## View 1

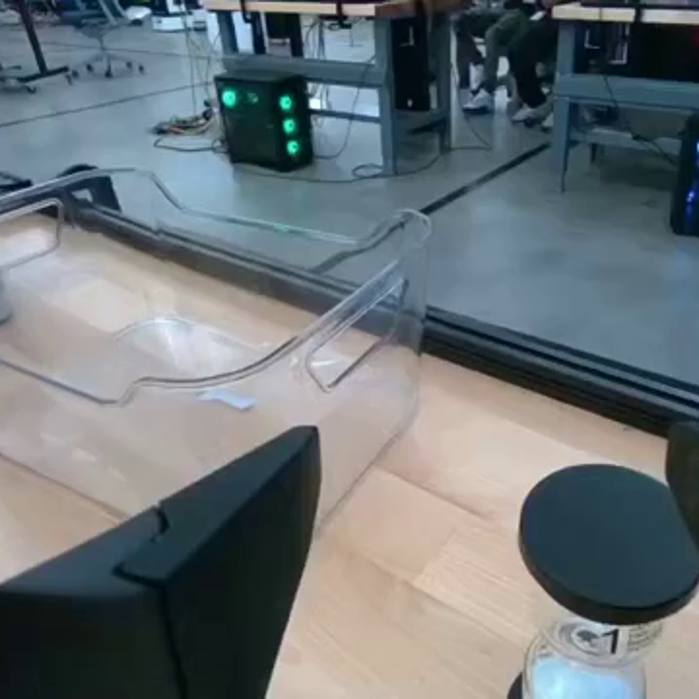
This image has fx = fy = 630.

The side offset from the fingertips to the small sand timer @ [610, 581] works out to 2.8 cm to the right.
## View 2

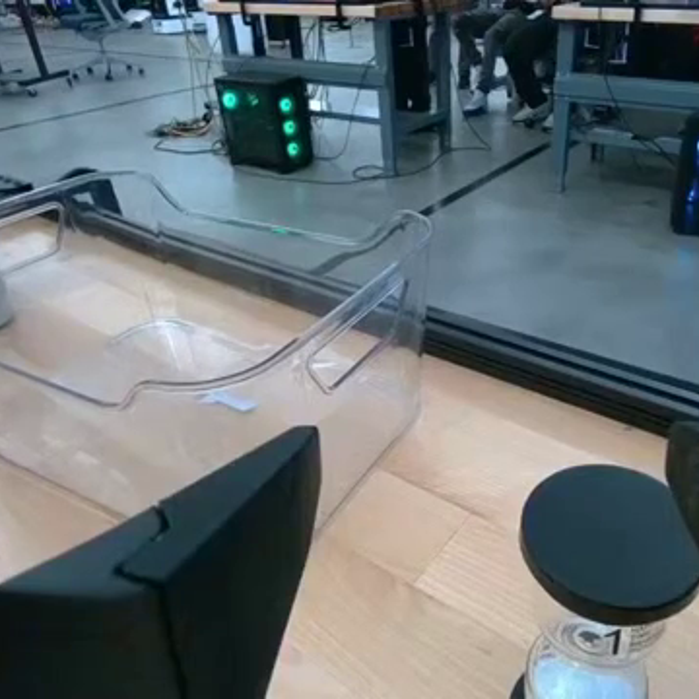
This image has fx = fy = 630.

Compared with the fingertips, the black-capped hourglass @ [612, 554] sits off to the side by 3.0 cm to the right.
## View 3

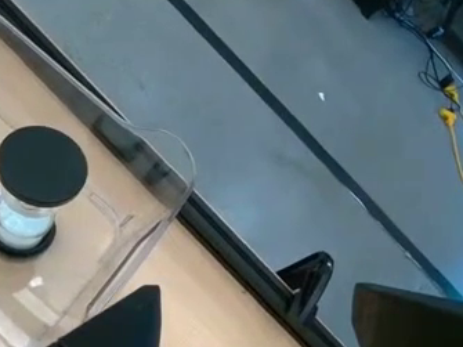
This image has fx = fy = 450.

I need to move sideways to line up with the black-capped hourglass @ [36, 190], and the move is 10.7 cm to the left.
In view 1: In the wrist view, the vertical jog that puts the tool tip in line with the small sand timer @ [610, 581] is 4.5 cm down.
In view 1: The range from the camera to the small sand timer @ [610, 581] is 14.5 cm.
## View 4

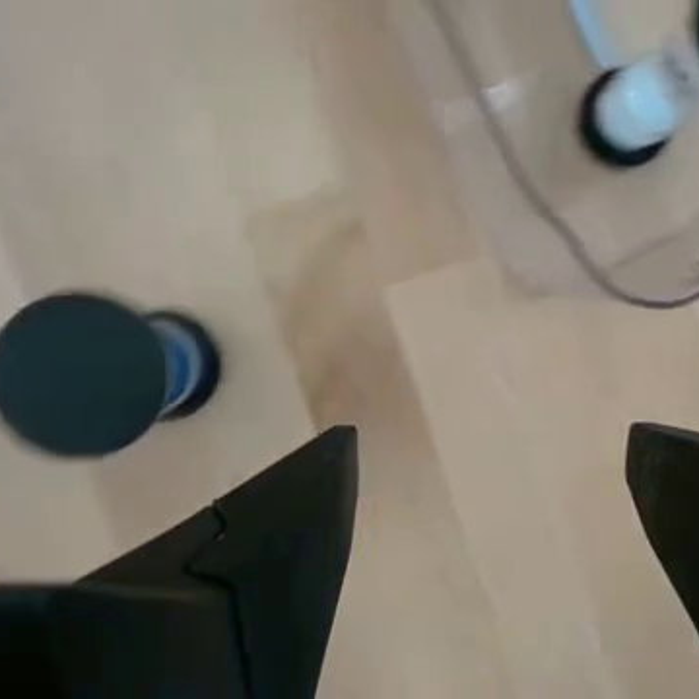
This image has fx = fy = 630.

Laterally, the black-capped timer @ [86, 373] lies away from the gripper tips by 10.8 cm to the left.
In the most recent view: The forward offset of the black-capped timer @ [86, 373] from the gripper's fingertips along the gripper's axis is 6.1 cm.
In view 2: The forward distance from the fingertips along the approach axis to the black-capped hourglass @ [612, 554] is 2.8 cm.
